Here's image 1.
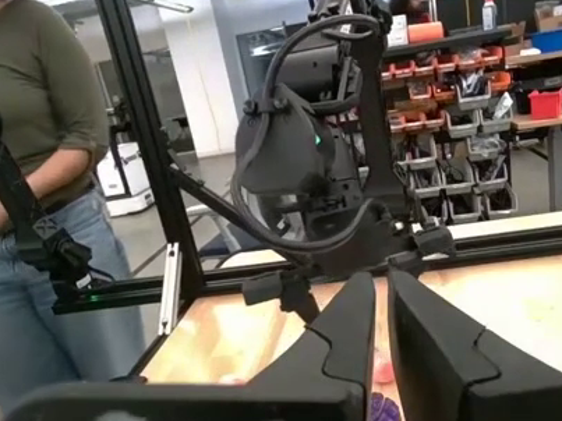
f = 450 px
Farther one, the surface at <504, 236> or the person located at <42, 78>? person located at <42, 78>
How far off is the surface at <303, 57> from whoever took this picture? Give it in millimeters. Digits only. 377
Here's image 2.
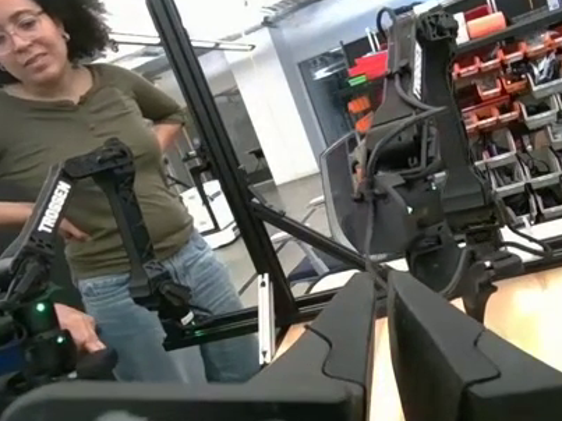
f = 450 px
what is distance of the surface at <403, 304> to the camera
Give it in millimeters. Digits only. 84
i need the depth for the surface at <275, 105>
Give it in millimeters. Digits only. 4970
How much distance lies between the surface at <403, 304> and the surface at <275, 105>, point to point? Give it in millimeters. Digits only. 5024
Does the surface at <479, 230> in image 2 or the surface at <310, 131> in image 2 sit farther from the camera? surface at <310, 131> in image 2
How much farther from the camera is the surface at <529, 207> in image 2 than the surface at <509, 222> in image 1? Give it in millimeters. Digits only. 1185
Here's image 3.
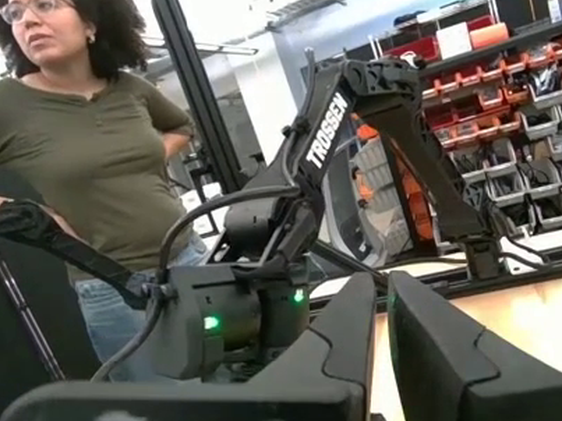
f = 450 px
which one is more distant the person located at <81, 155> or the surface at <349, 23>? surface at <349, 23>
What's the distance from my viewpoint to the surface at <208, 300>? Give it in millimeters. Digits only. 313
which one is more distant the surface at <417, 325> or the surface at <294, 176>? surface at <294, 176>
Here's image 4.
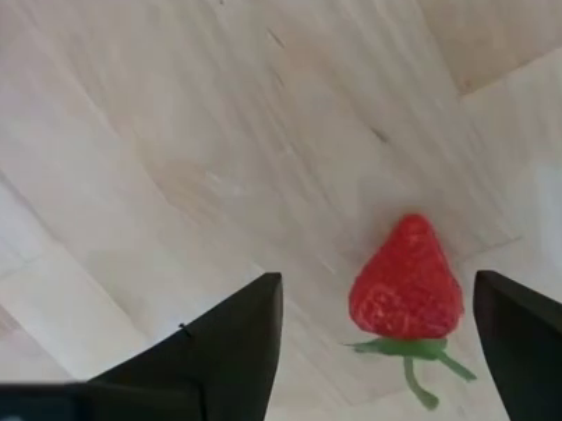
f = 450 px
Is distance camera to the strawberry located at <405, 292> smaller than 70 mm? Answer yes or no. No
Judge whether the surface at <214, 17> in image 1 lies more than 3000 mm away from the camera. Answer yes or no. Yes
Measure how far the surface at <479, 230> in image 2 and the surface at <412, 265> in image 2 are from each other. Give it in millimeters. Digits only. 254
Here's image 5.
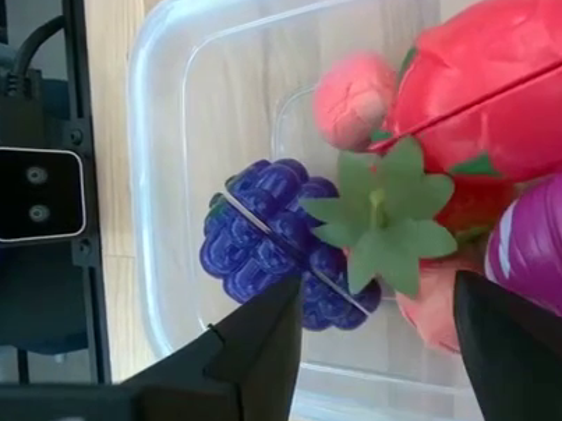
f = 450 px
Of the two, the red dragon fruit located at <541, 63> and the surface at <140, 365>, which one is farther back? surface at <140, 365>
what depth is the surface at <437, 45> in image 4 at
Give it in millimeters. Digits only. 109
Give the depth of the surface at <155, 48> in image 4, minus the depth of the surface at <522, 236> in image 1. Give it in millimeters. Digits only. -567
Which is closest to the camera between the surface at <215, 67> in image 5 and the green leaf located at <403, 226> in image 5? green leaf located at <403, 226> in image 5
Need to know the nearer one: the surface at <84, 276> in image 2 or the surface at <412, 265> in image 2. surface at <412, 265> in image 2
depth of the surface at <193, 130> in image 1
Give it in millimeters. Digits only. 5055
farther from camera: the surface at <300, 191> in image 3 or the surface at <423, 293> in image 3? surface at <300, 191> in image 3
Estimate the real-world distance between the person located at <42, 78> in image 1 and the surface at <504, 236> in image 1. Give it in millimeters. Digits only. 891
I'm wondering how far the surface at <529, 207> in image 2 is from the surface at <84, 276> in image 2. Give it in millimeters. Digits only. 1840
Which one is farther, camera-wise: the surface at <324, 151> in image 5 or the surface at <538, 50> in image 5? surface at <324, 151> in image 5
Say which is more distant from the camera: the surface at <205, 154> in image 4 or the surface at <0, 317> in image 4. surface at <0, 317> in image 4
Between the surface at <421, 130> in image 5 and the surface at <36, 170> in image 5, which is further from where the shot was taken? surface at <36, 170> in image 5
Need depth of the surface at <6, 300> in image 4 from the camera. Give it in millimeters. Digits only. 188
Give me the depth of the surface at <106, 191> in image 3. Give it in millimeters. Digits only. 936
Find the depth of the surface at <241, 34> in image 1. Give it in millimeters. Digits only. 4788
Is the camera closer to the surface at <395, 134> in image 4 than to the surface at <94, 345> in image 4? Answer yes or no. Yes
